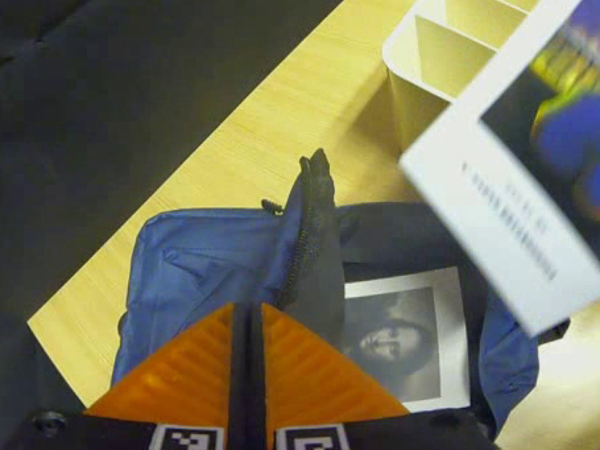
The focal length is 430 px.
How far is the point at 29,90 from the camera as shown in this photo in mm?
291

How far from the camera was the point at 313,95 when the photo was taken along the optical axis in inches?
23.51

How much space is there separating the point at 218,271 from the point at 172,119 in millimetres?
237

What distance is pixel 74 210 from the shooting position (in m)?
0.452

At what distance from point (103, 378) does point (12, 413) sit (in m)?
0.175

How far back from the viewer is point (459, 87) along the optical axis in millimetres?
441

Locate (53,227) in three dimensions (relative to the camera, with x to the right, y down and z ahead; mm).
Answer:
(-287, 16, 439)

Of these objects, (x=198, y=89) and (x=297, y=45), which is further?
(x=297, y=45)

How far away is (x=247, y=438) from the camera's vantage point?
81mm

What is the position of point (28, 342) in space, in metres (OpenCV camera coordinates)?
(-0.385, 0.223, 0.516)

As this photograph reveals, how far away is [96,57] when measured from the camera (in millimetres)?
329

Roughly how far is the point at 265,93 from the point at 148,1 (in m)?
0.295

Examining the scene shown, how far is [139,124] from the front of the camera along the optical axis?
45.0cm

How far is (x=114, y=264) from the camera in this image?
0.545 metres

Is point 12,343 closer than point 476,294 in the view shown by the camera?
No

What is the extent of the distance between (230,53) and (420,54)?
0.246 metres

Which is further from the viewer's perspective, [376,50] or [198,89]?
[376,50]

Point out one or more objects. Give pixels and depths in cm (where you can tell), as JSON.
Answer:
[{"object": "black-and-white portrait", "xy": [404, 337]}, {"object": "white bookshelf", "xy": [459, 28]}, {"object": "wooden table", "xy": [288, 107], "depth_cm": 59.5}, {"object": "blue schoolbag", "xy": [195, 271], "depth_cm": 40.0}]
